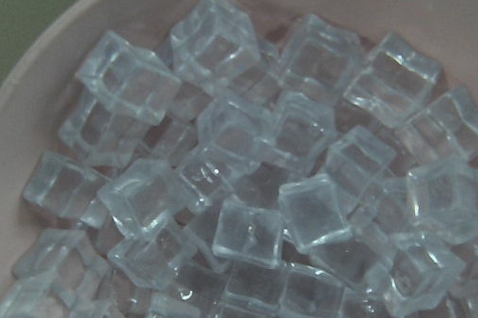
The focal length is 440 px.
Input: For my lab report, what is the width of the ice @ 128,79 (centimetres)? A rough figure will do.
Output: roughly 3 centimetres
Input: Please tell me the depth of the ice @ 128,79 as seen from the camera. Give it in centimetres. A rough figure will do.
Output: roughly 16 centimetres
